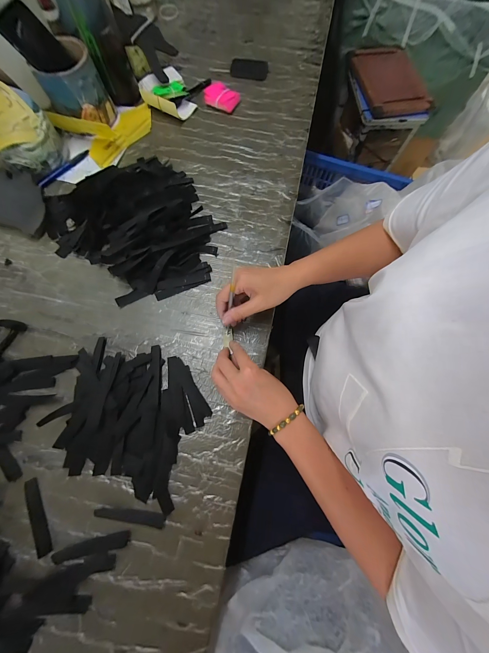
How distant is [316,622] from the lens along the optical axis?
295 millimetres

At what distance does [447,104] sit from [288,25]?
37.40 inches

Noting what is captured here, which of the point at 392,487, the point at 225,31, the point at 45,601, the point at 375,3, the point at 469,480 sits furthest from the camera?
the point at 375,3

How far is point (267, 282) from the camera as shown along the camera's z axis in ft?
1.09

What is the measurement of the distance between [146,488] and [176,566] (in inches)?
3.84

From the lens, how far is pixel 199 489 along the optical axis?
32.4cm

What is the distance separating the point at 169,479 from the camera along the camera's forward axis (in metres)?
0.33

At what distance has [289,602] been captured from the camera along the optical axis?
0.31m

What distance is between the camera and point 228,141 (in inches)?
20.06

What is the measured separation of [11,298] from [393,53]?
154.4cm

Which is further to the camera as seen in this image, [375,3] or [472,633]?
[375,3]

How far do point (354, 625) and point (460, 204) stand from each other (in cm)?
46.9

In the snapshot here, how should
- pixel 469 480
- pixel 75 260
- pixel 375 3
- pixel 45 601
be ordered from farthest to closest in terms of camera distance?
pixel 375 3
pixel 75 260
pixel 45 601
pixel 469 480

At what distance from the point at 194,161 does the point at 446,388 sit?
0.56 metres

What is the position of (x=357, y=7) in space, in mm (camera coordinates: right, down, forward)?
(428, -1203, 901)

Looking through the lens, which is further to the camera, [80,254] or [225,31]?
[225,31]

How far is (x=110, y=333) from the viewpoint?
387 millimetres

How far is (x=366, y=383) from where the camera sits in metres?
0.23

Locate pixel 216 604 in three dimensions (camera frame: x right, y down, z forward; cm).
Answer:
(-3.4, 33.9, 29.1)

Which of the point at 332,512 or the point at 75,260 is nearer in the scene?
the point at 332,512

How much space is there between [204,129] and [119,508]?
2.280ft

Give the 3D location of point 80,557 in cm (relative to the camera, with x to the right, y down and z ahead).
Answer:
(-20.7, 29.1, 30.0)

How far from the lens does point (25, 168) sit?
44.5cm
